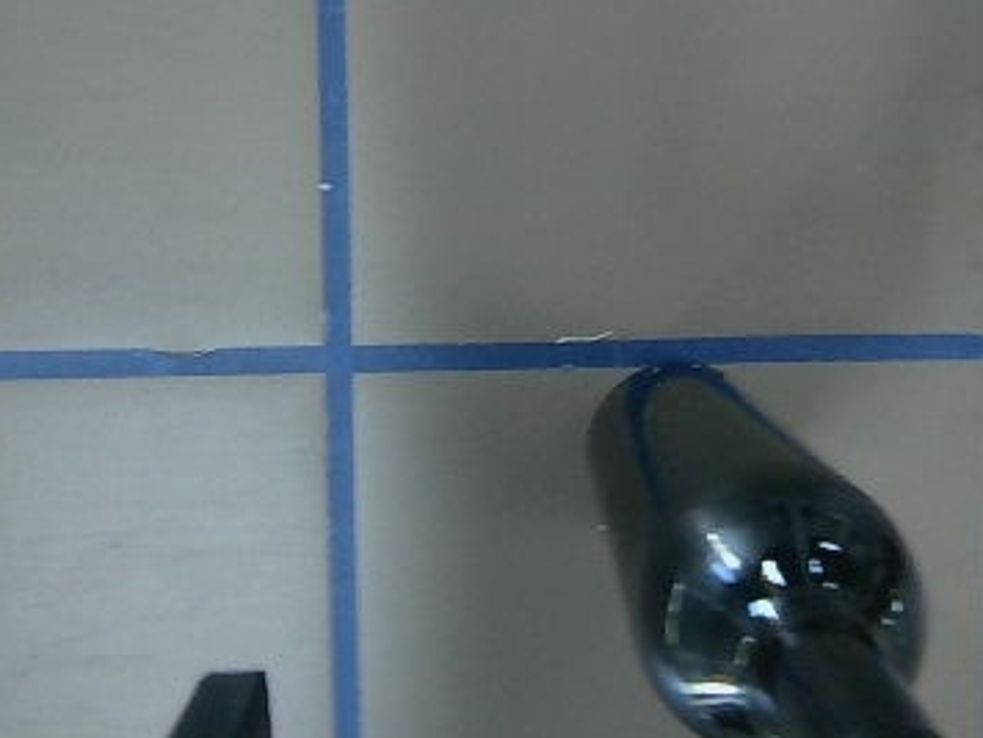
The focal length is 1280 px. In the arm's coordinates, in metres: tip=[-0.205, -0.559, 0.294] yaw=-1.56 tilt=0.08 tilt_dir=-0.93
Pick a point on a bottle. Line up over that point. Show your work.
Bottle: at (755, 565)
Where the gripper would land: (535, 353)
Gap right in the image ≈ 0.042 m
Gap up in the image ≈ -0.024 m
Image right, in the arm's axes = (cos(yaw), sin(yaw)) = (cos(-1.56), sin(-1.56)) = (0.011, -1.000)
Image up, in the arm's axes = (-sin(yaw), cos(yaw)) = (1.000, 0.011)
Move = gap right × image right + gap up × image up = 0.042 × (0.011, -1.000) + (-0.024) × (1.000, 0.011) = (-0.024, -0.042) m
New position = tip + move = (-0.205, -0.559) + (-0.024, -0.042) = (-0.229, -0.601) m
Distance to move = √((-0.024)² + (-0.042)²) = 0.048 m
Lined up to begin with (within 0.02 m)? 0.048 ≥ 0.02, so no
